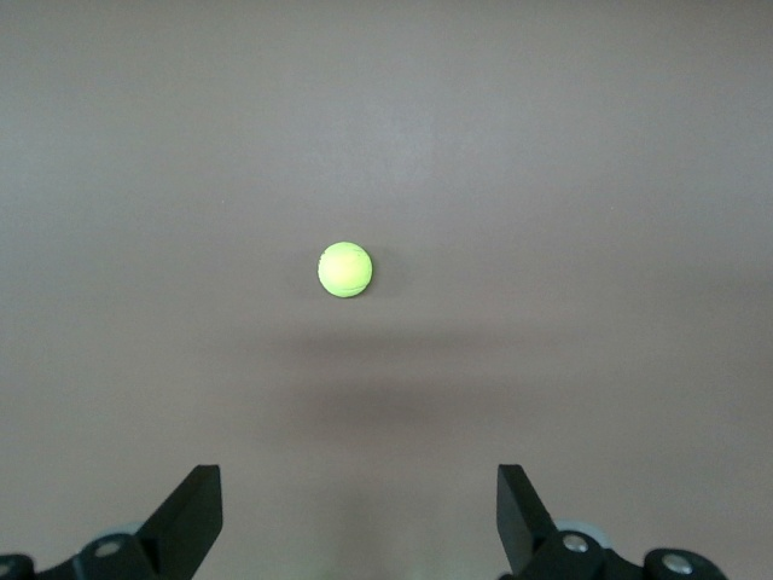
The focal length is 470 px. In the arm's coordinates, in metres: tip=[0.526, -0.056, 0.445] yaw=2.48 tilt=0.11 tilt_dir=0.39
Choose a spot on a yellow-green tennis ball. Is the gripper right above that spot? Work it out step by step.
Yellow-green tennis ball: at (344, 262)
Going straight down, the gripper lands at: (401, 279)
Gap right in the image ≈ -0.066 m
Gap up in the image ≈ 0.027 m
Image right, in the arm's axes = (cos(yaw), sin(yaw)) = (cos(2.48), sin(2.48)) = (-0.789, 0.614)
Image up, in the arm's axes = (-sin(yaw), cos(yaw)) = (-0.614, -0.789)
Move = gap right × image right + gap up × image up = -0.066 × (-0.789, 0.614) + 0.027 × (-0.614, -0.789) = (0.035, -0.062) m
New position = tip + move = (0.526, -0.056) + (0.035, -0.062) = (0.561, -0.118) m
Distance to move = √(0.035² + (-0.062)²) = 0.071 m
Lined up (within 0.02 m)? 0.071 ≥ 0.02, so no
